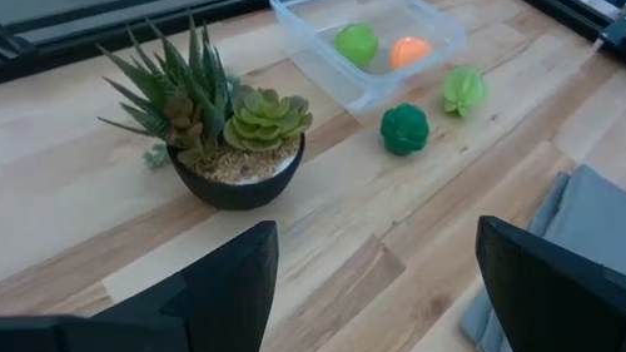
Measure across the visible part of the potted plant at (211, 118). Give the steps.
True size ≈ 14.0 cm
Edge pixels: (133, 62), (291, 177)
Size in the image = sqrt((291 - 133)^2 + (177 - 62)^2) = 195 px
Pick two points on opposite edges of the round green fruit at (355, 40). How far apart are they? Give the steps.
True size ≈ 4.5 cm
Edge pixels: (344, 29), (372, 57)
Size in the image = sqrt((372 - 344)^2 + (57 - 29)^2) = 40 px
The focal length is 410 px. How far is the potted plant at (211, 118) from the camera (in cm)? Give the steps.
Depth = focal length * true size / size in the image = 410 * 14.0 / 195 = 29.4 cm
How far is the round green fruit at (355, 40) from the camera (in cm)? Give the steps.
Depth = focal length * true size / size in the image = 410 * 4.5 / 40 = 46.1 cm
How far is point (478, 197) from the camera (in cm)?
39.6
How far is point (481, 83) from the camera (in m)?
0.453
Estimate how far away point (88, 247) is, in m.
0.290
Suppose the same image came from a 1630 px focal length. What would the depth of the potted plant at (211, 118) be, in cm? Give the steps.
Depth = focal length * true size / size in the image = 1630 * 14.0 / 195 = 117.0 cm
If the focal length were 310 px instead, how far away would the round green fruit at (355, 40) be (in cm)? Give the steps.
Depth = focal length * true size / size in the image = 310 * 4.5 / 40 = 34.9 cm
